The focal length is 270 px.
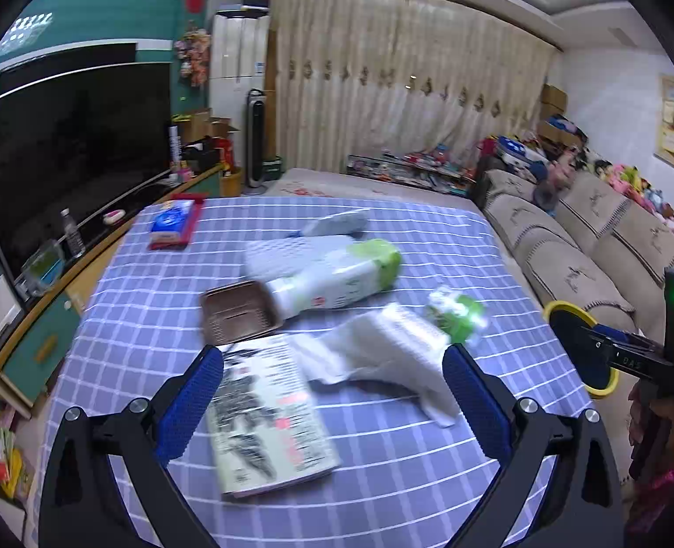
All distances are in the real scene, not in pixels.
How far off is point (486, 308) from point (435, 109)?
2.705m

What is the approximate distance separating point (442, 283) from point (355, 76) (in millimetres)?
2660

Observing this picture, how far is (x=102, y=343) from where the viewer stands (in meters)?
0.196

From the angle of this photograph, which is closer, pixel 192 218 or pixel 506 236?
pixel 192 218

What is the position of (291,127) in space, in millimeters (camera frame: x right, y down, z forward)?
(-468, -1536, 2502)

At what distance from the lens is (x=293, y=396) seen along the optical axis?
174mm

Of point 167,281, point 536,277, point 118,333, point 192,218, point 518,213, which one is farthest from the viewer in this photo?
point 518,213

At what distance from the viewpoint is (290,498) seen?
0.137m

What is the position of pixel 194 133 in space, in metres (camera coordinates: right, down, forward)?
(-1.015, -1.012, 1.549)

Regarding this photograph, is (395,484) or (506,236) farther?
(506,236)

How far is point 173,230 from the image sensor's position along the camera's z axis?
0.331 meters

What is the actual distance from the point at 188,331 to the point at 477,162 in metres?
2.942

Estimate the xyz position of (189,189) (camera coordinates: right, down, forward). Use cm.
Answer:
(-96.1, -55.9, 152.3)

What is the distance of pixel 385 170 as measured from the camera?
95.60 inches

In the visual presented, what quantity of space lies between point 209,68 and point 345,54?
1.294 m

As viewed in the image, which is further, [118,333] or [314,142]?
[314,142]

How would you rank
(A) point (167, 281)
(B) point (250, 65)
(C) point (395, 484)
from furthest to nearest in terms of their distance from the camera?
(B) point (250, 65) > (A) point (167, 281) > (C) point (395, 484)

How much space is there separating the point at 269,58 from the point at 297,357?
9.357 ft

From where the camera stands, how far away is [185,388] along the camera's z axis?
0.238ft

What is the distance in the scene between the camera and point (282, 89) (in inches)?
88.83

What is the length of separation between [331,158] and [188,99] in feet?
5.194

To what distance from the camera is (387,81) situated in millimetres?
2156

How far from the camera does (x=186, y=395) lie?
7.2cm
